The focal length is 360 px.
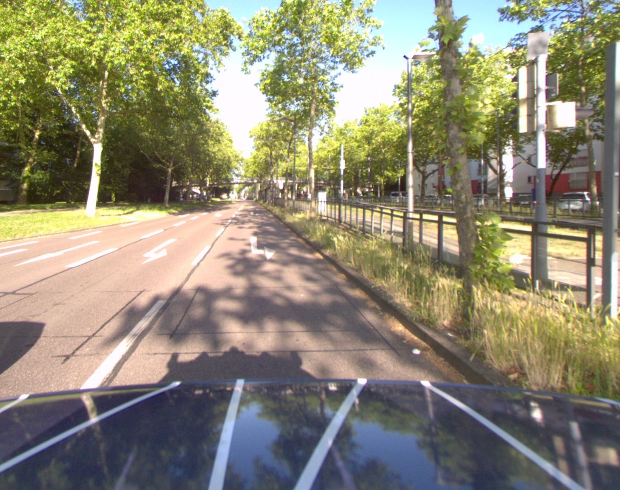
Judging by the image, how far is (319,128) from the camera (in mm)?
29384

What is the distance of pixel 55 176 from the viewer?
102 feet

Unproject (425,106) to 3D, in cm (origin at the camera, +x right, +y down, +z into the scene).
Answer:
(815, -1031, 2765)

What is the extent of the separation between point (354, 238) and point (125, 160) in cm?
4120

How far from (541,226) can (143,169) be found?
62.7 metres

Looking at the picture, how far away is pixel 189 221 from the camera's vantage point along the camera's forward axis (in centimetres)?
2361

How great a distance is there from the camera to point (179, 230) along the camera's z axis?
17.5 meters

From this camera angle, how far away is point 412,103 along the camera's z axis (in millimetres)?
8038

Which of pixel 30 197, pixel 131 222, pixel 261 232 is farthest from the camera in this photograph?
pixel 30 197

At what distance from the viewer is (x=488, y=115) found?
4.56 m

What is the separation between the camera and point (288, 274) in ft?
25.4

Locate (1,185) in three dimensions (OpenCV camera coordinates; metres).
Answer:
(-38.37, -6.92, 37.61)

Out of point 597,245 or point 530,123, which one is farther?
point 530,123

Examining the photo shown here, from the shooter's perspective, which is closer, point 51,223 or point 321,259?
point 321,259

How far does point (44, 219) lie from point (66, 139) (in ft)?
73.2

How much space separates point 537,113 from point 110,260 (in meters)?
9.94

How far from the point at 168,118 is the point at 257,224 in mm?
12751

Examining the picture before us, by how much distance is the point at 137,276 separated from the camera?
740 cm

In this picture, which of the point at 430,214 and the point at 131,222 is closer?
the point at 131,222

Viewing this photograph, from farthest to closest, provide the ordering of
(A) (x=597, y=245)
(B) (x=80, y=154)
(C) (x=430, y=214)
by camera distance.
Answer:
(B) (x=80, y=154)
(C) (x=430, y=214)
(A) (x=597, y=245)

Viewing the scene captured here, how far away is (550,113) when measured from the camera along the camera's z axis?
19.9 feet

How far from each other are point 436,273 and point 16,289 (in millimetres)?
7978

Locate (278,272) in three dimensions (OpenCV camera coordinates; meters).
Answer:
(-0.77, 0.59, 7.88)
